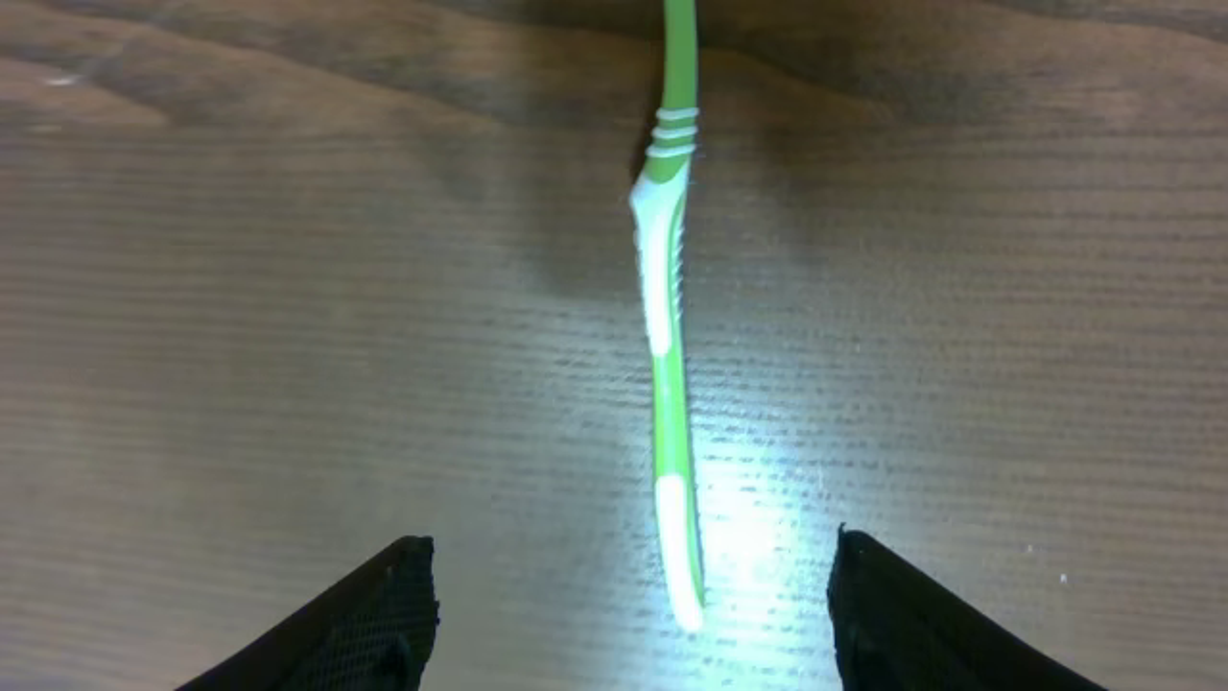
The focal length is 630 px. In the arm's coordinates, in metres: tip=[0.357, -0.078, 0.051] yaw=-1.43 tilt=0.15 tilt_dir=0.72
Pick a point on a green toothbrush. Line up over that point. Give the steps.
Green toothbrush: at (659, 194)
Spot straight below the gripper: (638, 402)
Gap right in the picture ≈ 0.004 m
Gap up in the picture ≈ 0.051 m
Picture right, in the arm's axes = (cos(yaw), sin(yaw)) = (cos(-1.43), sin(-1.43)) = (0.140, -0.990)
Picture up, in the arm's axes = (-sin(yaw), cos(yaw)) = (0.990, 0.140)
Move = gap right · picture right + gap up · picture up = 0.004 · (0.140, -0.990) + 0.051 · (0.990, 0.140) = (0.051, 0.003) m
Goal = tip + move = (0.357, -0.078) + (0.051, 0.003) = (0.408, -0.075) m
Distance to move = √(0.051² + 0.003²) = 0.051 m
Lined up already (within 0.02 m)? 0.051 ≥ 0.02, so no
